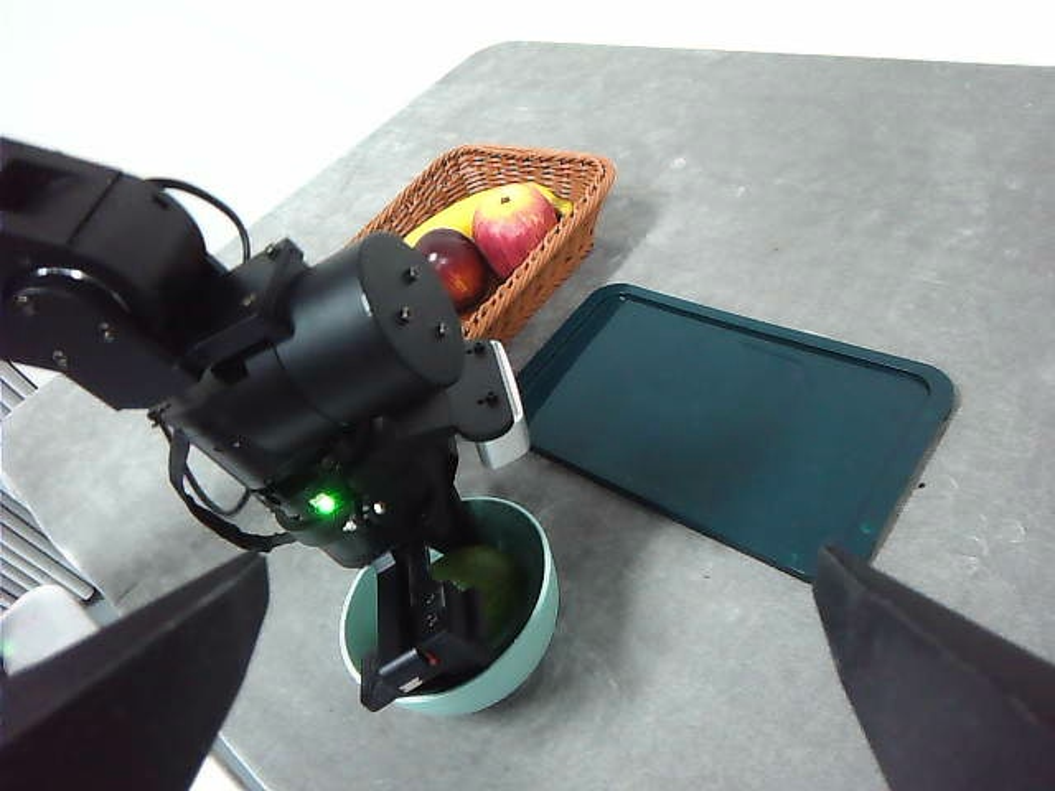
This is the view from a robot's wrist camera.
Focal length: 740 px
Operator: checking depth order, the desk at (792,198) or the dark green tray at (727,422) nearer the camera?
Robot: the dark green tray
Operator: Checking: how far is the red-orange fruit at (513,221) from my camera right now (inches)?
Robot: 23 in
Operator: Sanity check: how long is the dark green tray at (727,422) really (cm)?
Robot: 27 cm
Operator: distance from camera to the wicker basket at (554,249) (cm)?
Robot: 56 cm
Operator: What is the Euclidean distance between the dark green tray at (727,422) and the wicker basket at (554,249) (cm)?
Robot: 19 cm
